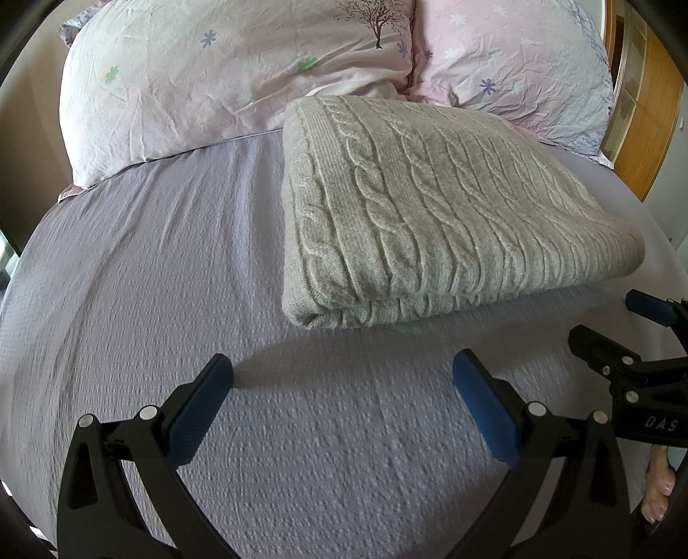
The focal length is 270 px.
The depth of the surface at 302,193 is eleven centimetres.
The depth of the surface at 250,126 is twenty-four centimetres.
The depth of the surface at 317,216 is ten centimetres.
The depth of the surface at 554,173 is fourteen centimetres.
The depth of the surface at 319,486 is eight centimetres.
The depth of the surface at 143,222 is eighteen centimetres.
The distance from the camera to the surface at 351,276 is nine centimetres.
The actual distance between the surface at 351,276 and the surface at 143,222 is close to twenty centimetres.
